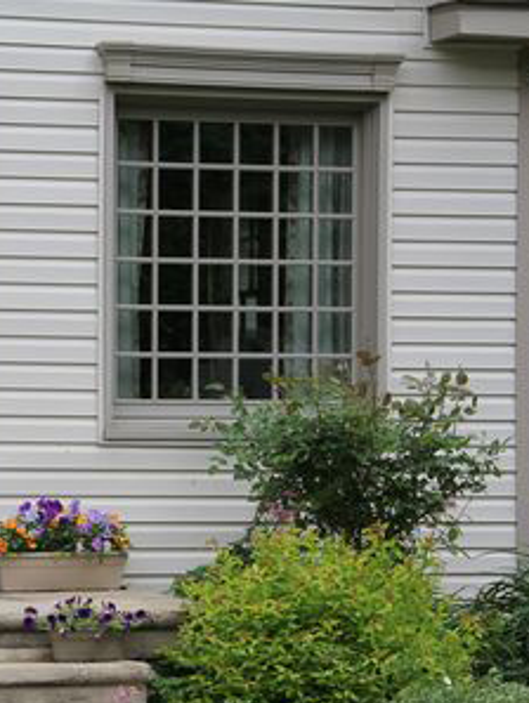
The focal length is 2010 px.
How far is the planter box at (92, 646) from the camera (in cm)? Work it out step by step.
Endpoints: (50, 648), (127, 648)
Actual size ≈ 32.3 cm
Size in pixels = 127 − 50 = 77 px
Depth = focal length × actual size ÷ size in pixels = 2010 × 32.3 ÷ 77 = 843.2 cm
